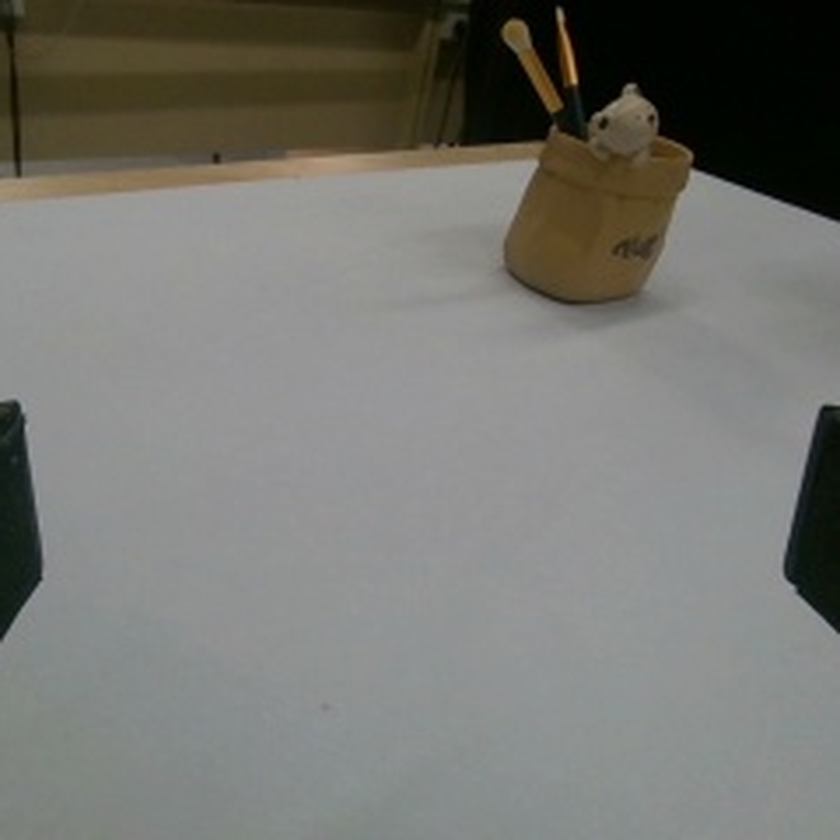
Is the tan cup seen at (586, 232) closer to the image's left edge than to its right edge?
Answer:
no
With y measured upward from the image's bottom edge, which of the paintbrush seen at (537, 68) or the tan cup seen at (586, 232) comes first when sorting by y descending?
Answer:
the paintbrush
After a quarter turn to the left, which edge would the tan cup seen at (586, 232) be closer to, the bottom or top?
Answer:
top
